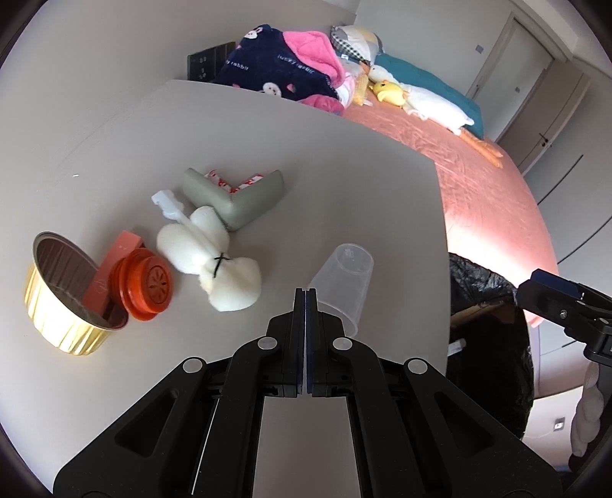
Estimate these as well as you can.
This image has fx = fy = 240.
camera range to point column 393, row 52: 1.83 meters
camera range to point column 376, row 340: 0.16 meters
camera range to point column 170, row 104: 0.26 meters
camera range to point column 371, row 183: 0.25 meters
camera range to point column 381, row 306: 0.17 meters
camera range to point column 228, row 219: 0.16 meters
